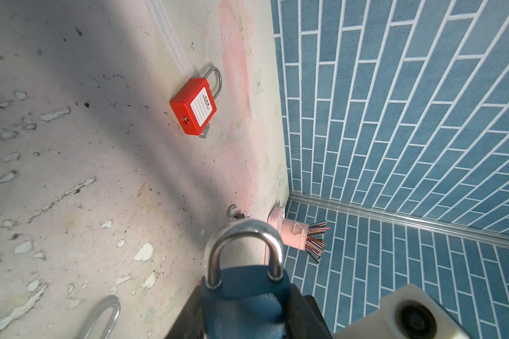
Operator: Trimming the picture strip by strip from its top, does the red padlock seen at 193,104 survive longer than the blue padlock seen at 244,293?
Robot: no
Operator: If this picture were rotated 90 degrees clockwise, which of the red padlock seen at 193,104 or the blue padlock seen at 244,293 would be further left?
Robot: the blue padlock
